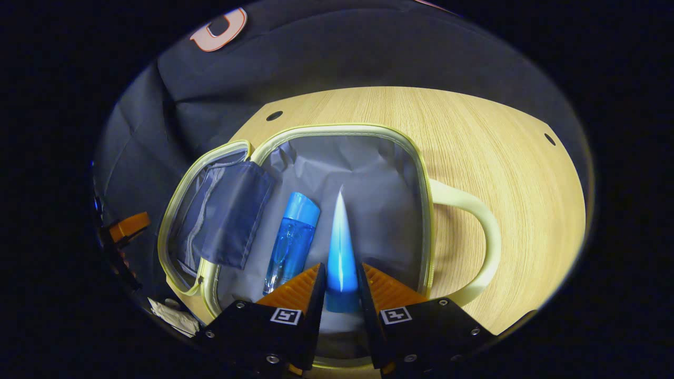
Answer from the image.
closer to camera: point (370, 212) or point (325, 168)? Return JSON.

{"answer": "point (370, 212)"}

Which sits further from the lens, point (212, 281) or point (228, 131)? Return JSON.

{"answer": "point (228, 131)"}

Verify: point (273, 111) has smaller depth from the camera than the blue squeeze tube at pixel (340, 247). Return JSON.

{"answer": false}

